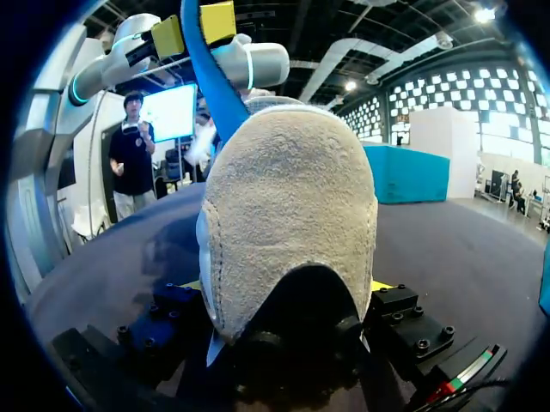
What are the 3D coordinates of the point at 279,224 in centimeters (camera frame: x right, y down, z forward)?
(-0.2, 0.4, 5.5)

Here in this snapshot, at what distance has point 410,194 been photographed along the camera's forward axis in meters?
0.389

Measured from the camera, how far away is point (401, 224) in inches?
10.58

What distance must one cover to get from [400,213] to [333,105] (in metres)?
7.658

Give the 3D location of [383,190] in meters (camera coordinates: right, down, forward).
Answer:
(0.228, -0.047, 0.382)

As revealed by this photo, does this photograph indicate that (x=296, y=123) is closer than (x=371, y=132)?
Yes

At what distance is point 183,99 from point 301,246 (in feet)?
7.361

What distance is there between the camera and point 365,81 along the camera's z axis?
15.638ft

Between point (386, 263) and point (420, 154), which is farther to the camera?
point (420, 154)

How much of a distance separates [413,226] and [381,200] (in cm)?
14.3

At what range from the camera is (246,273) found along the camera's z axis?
0.056 meters

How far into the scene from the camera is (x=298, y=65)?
451.7 cm

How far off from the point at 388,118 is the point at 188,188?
21.959 feet

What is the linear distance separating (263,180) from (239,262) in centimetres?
2.8

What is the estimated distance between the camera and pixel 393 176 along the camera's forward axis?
0.367m

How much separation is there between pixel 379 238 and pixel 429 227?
125 mm

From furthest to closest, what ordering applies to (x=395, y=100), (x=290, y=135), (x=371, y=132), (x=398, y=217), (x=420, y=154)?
(x=371, y=132)
(x=395, y=100)
(x=420, y=154)
(x=398, y=217)
(x=290, y=135)

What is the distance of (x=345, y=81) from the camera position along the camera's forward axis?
5219 mm

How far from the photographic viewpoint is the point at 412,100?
395.8cm

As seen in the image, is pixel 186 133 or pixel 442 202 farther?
pixel 186 133

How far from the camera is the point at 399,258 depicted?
174 millimetres

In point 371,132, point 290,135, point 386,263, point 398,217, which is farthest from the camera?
point 371,132

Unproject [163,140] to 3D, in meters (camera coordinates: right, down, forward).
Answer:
(-1.424, -0.816, 1.620)
